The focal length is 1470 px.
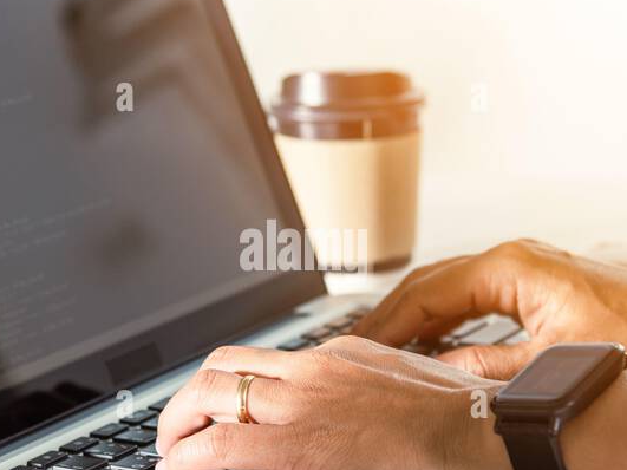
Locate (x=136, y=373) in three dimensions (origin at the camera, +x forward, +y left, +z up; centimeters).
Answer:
(101, 12, -10)

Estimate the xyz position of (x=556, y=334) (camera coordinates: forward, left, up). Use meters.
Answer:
(1.04, -0.17, -0.07)

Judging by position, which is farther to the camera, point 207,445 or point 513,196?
point 513,196

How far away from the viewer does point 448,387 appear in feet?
2.74

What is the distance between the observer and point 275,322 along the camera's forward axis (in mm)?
1175

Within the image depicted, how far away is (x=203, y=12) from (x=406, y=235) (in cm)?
33

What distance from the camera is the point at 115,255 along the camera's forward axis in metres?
1.04

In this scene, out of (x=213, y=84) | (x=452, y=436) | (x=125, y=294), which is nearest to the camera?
(x=452, y=436)

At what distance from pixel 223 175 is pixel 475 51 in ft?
2.72

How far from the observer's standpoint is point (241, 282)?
1157 millimetres

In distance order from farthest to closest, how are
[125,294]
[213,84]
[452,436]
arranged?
[213,84]
[125,294]
[452,436]

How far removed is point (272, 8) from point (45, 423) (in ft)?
3.94

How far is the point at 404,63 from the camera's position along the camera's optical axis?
1987mm

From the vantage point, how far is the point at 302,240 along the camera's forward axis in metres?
1.24

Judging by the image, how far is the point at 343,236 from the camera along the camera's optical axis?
56.1 inches

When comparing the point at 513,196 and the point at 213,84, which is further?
the point at 513,196

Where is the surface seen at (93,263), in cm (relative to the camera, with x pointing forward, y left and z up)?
(102, 15, -2)

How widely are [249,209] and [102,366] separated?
26 cm

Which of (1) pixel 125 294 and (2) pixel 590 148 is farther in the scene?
(2) pixel 590 148

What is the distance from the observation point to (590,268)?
3.54ft

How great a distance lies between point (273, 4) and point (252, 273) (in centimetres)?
93

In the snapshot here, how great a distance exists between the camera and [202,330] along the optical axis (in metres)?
1.09

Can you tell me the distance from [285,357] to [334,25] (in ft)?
4.02
